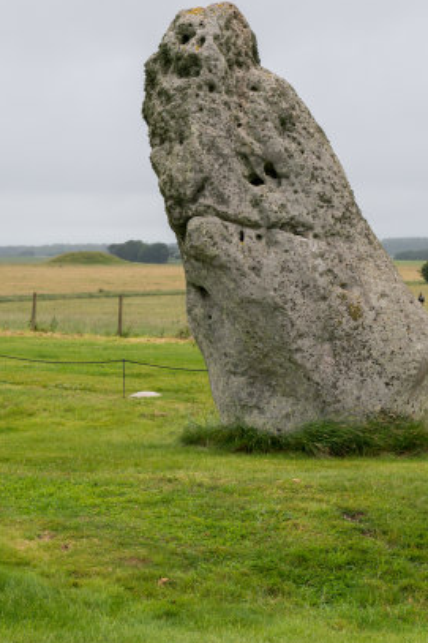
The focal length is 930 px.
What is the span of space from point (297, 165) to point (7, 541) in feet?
25.6

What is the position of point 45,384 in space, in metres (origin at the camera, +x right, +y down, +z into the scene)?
(-4.11, 1.54, 22.63)

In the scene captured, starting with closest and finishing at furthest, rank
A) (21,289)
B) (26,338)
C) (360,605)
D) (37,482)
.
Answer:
1. (360,605)
2. (37,482)
3. (26,338)
4. (21,289)

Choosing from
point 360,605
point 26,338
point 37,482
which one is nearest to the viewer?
point 360,605

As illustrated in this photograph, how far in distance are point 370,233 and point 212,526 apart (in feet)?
23.3

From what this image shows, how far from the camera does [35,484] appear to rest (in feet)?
41.3

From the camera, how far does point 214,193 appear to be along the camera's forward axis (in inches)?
573

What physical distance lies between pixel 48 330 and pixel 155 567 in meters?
29.8

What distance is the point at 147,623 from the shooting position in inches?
323

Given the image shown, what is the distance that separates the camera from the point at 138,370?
25.5 metres

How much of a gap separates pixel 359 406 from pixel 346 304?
164 centimetres

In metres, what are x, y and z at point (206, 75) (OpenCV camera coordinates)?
(-0.12, -3.90, 14.70)

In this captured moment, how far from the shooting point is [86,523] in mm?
10691

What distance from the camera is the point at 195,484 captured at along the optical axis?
12.0 metres

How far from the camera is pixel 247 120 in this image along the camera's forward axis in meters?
14.9

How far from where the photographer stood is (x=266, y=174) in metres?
15.0

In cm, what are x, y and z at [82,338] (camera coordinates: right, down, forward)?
(-502, 66, 3562)

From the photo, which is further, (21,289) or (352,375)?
(21,289)

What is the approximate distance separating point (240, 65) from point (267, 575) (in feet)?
30.1

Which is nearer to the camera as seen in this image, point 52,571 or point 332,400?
point 52,571

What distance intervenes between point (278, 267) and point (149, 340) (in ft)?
71.1

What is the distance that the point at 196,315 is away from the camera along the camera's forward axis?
612 inches

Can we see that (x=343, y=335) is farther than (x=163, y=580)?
Yes
